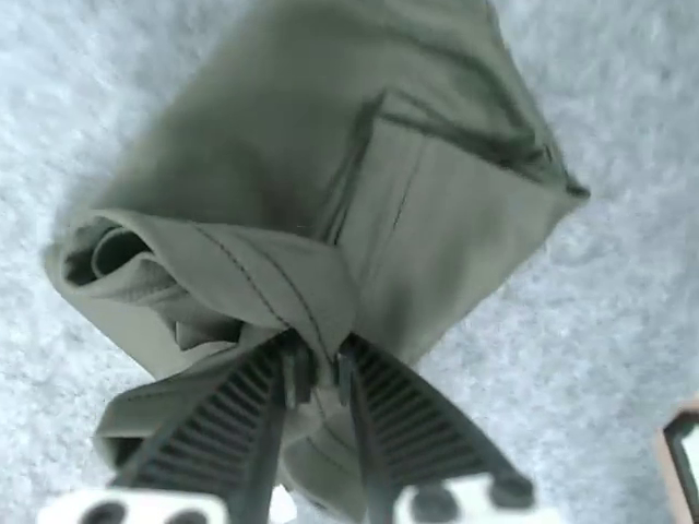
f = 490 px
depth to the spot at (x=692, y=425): 0.218 meters
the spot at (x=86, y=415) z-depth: 0.229 meters
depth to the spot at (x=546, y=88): 0.188 meters
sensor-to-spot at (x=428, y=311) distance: 0.193 meters
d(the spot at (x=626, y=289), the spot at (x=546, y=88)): 0.089 meters
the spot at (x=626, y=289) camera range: 0.206 meters
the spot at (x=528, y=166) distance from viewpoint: 0.182 meters
